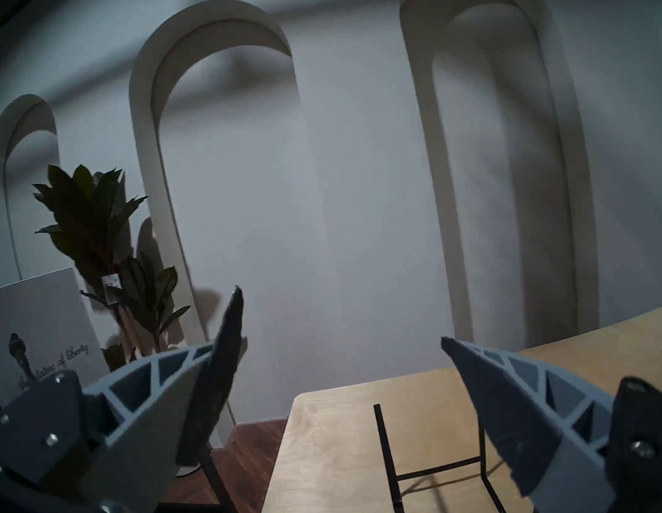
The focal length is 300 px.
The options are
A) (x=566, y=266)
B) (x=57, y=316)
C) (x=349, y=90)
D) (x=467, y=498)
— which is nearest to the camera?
(x=467, y=498)

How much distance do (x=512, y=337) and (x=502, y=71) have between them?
56.18 inches

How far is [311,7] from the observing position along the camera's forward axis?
47.44 inches

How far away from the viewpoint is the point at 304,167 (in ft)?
4.880

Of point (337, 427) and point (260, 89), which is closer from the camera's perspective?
point (337, 427)

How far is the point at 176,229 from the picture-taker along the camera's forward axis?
1564 mm

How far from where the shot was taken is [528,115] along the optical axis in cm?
139.3

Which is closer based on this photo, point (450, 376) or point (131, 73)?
point (450, 376)

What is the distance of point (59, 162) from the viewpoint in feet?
5.107

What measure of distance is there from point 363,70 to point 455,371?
1.239 metres

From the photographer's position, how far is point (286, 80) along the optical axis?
143.3 centimetres

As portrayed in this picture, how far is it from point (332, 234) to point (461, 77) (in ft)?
3.384

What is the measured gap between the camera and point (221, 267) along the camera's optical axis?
1597mm

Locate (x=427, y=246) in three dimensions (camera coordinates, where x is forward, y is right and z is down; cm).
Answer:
(133.1, 43.0, -4.3)

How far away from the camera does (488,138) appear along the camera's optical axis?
4.679 feet

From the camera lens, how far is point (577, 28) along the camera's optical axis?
1.128 metres

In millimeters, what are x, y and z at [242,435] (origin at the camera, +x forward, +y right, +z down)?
(1636, -510, 1020)

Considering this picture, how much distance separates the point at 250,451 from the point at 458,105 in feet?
6.829

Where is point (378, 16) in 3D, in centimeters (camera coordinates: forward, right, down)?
(119.6, 20.1, -105.5)

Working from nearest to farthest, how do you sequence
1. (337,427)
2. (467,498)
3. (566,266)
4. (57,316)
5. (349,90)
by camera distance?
(467,498)
(57,316)
(337,427)
(349,90)
(566,266)

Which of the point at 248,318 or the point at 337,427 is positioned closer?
the point at 337,427

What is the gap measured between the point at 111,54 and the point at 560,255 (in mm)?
2555

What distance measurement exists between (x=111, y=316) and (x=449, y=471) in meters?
1.714
